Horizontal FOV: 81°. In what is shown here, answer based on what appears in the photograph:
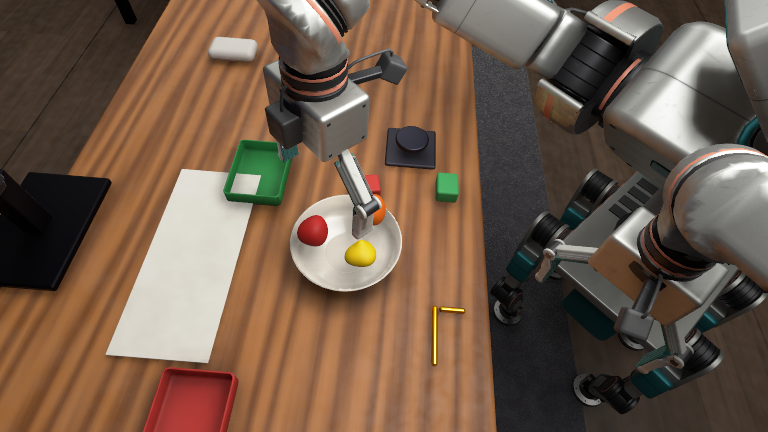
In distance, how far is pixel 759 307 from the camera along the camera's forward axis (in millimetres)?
1559

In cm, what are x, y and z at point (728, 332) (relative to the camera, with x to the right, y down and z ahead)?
(115.8, 39.2, 150.3)

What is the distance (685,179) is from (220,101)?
0.86 metres

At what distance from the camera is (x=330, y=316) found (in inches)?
27.64

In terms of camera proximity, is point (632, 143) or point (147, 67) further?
point (147, 67)

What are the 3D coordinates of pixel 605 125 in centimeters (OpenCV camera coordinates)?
(33.3, -13.6, 67.1)

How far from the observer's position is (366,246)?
0.67 metres

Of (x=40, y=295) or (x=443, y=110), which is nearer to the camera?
(x=40, y=295)

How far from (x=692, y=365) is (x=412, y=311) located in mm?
685

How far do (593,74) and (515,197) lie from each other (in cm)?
109.7

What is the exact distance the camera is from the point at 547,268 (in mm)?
574

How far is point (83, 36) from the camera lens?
2204 millimetres

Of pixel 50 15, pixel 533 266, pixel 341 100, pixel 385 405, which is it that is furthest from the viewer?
pixel 50 15

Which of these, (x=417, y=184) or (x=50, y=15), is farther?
(x=50, y=15)

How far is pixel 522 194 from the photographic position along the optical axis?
5.826 feet

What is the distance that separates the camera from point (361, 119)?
43.8cm

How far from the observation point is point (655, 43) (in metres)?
0.71

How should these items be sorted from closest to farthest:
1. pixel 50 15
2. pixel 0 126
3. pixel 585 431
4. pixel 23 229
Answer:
pixel 23 229 < pixel 585 431 < pixel 0 126 < pixel 50 15

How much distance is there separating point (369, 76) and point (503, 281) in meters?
0.92

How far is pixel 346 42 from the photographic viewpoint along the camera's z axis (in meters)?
1.08

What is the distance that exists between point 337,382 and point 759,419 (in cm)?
144.5

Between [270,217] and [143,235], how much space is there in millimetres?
214

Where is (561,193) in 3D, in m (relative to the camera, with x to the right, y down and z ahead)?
(0.714, -0.090, 1.797)
